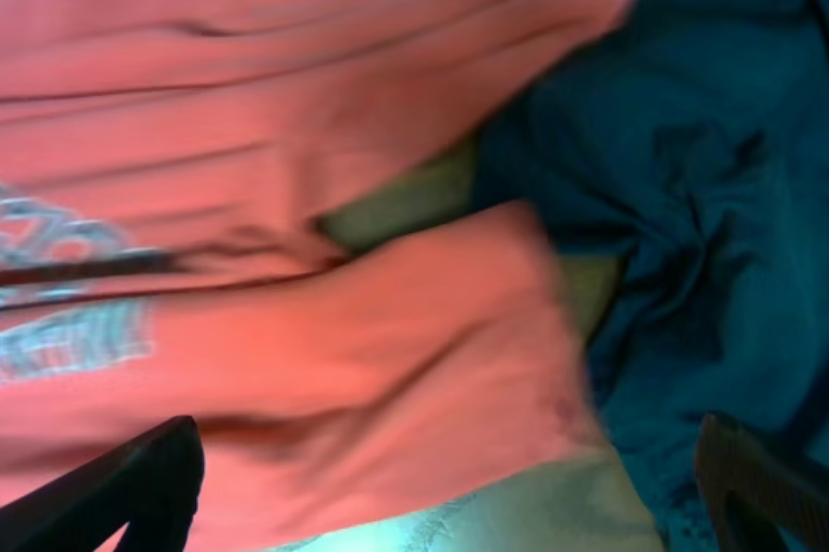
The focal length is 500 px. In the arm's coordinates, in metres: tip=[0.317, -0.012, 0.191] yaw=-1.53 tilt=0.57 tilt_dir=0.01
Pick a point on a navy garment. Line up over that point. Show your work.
Navy garment: at (758, 197)
Spot straight below the gripper: (438, 380)
Gap right in the image: about 0.173 m
Gap up in the image: about 0.100 m
Image right, in the arm's axes = (cos(yaw), sin(yaw)) = (cos(-1.53), sin(-1.53)) = (0.041, -0.999)
Image up, in the arm's axes = (-sin(yaw), cos(yaw)) = (0.999, 0.041)
Move = gap right * image right + gap up * image up = 0.173 * (0.041, -0.999) + 0.100 * (0.999, 0.041) = (0.107, -0.169) m
New position = tip + move = (0.317, -0.012) + (0.107, -0.169) = (0.424, -0.181) m
Length of the move = sqrt(0.107^2 + (-0.169)^2) = 0.200 m
Lined up before moving (within 0.02 m)? 0.200 >= 0.02, so no
